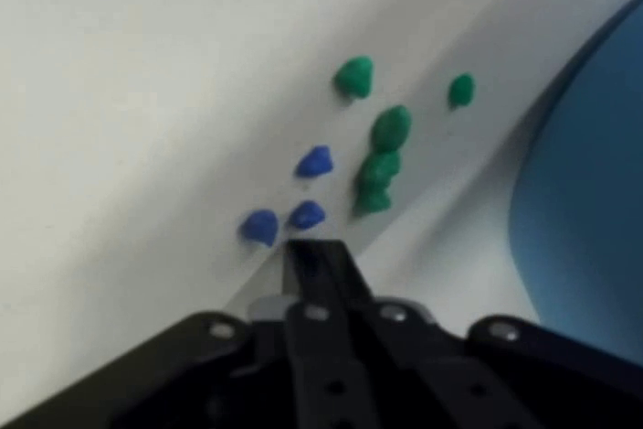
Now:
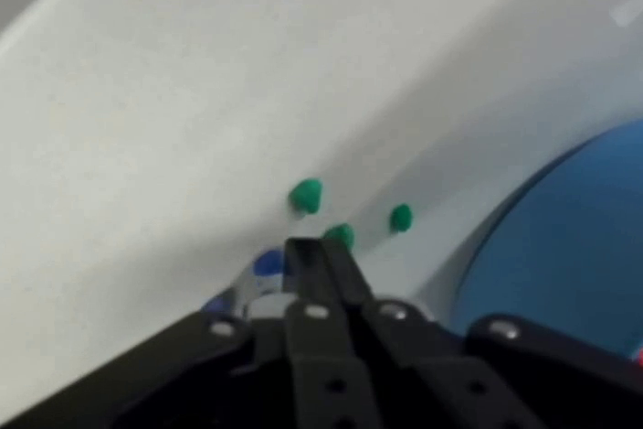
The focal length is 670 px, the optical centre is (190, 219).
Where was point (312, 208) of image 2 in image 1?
[363, 91]
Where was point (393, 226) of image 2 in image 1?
[452, 101]
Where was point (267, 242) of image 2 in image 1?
[312, 138]
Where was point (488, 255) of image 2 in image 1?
[563, 121]
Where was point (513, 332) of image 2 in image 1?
on the gripper
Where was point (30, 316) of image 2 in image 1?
[57, 256]
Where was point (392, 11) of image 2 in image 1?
out of view
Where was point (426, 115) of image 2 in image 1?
out of view
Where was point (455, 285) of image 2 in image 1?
[520, 159]
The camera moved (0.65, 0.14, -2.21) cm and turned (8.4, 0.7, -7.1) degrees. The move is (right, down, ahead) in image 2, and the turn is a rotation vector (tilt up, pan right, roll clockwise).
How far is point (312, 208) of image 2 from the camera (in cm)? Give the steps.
In image 1: (363, 91)
Lens distortion: small
Without the rotation = (363, 91) rotated by (-8.4, -0.7, 7.1) degrees = (360, 212)
Disparity in x = 360 − 312 = 48 px
Pixels from centre = 360 − 190 = 170 px
Depth = (focal length × move right − pixels from centre × move ahead) / disparity = (670 × 0.65 − 170 × (-2.21)) / 48 = (435.5 − (-375.7)) / 48 = 811.2 / 48 = 16.9 cm
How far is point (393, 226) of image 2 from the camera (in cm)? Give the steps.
In image 1: (452, 101)
Lens distortion: small
Without the rotation = (452, 101) rotated by (-8.4, -0.7, 7.1) degrees = (446, 233)
Disparity in x = 446 − 393 = 53 px
Pixels from centre = 446 − 190 = 256 px
Depth = (focal length × move right − pixels from centre × move ahead) / disparity = (670 × 0.65 − 256 × (-2.21)) / 53 = (435.5 − (-565.76)) / 53 = 1001.26 / 53 = 18.9 cm
